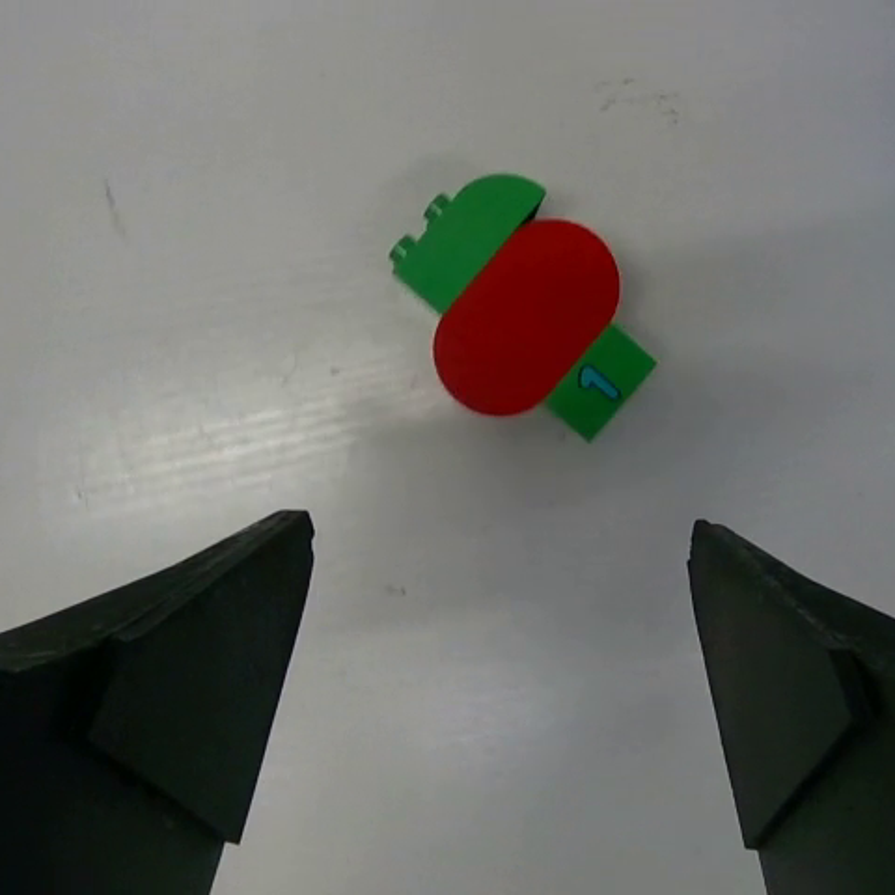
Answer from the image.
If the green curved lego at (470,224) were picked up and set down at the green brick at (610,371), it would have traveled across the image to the right.
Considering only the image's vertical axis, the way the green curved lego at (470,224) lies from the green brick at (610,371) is up.
